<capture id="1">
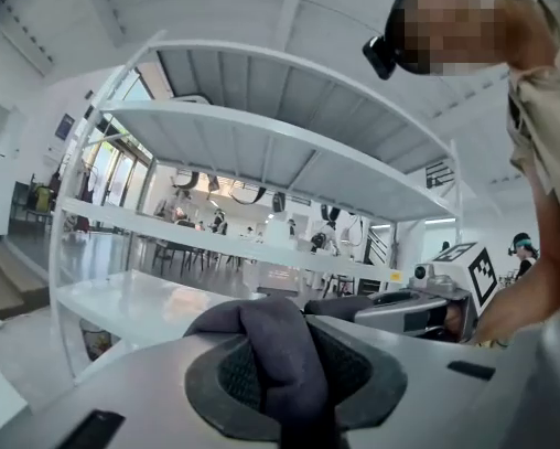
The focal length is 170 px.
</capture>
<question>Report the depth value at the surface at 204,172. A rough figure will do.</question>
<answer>I'd estimate 107 cm.</answer>
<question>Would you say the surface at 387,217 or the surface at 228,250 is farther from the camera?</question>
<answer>The surface at 387,217 is the more distant one.</answer>
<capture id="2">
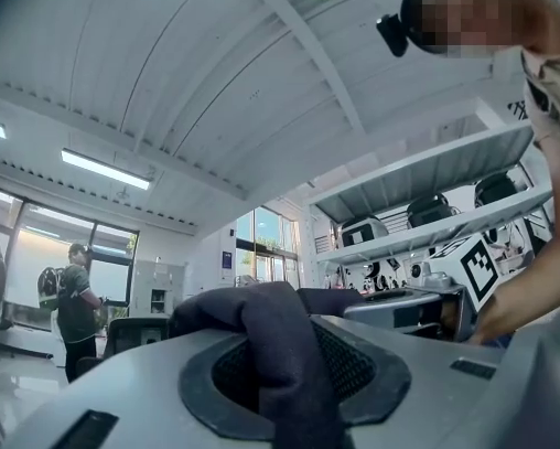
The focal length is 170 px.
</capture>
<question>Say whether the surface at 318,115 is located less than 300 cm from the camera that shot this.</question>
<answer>yes</answer>
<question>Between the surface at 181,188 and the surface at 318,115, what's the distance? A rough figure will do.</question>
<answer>Around 235 cm, point to point.</answer>
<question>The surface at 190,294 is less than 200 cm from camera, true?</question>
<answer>no</answer>
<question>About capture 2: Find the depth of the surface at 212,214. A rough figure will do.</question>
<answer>It's about 346 cm away.</answer>
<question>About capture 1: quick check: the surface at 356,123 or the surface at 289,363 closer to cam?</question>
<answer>The surface at 289,363 is the nearer one.</answer>
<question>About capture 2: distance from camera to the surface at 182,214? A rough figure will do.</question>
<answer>Roughly 338 cm from the viewpoint.</answer>
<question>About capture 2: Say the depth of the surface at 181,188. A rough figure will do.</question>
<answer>Roughly 259 cm from the viewpoint.</answer>
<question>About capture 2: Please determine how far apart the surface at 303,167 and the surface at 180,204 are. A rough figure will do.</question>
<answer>Estimated: 247 cm.</answer>
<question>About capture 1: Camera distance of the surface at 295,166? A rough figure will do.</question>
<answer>About 82 cm.</answer>
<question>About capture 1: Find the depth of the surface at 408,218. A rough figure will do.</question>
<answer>109 cm or so.</answer>
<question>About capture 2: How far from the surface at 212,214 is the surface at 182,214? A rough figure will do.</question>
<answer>Just about 68 cm.</answer>
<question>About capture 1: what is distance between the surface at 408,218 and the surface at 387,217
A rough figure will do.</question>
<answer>approx 17 cm</answer>
